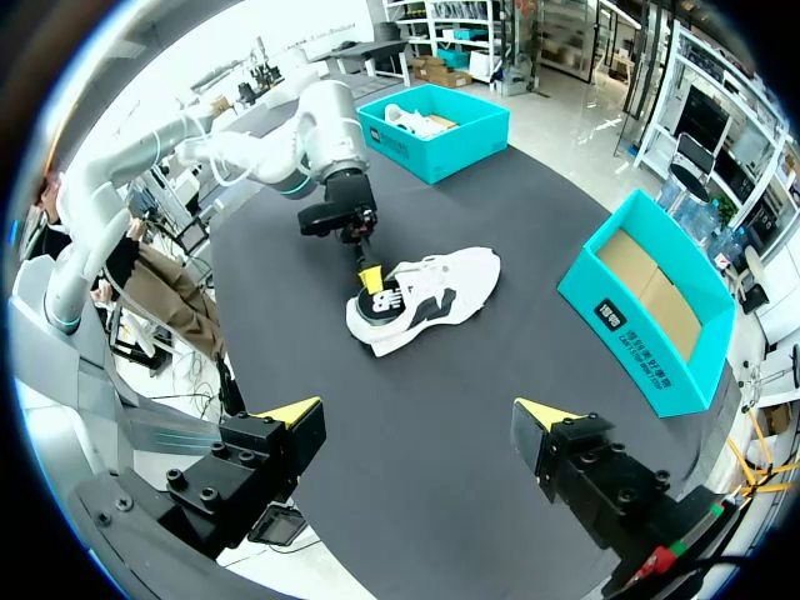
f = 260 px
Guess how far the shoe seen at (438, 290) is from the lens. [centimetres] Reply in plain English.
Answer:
The depth is 41.5 cm.
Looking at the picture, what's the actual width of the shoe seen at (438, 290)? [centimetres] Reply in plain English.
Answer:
Looks like 10.9 cm.
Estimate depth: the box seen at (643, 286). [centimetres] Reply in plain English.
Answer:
Roughly 43.1 cm from the viewpoint.
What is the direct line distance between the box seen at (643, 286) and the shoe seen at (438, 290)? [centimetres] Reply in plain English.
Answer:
Close to 47.2 cm.
